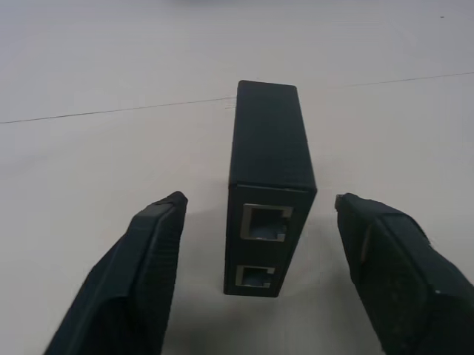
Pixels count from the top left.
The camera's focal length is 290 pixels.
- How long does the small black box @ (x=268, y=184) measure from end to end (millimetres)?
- 71 mm
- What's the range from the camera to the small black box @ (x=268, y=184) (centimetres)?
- 6.6 cm
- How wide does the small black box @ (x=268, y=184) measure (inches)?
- 0.8 in
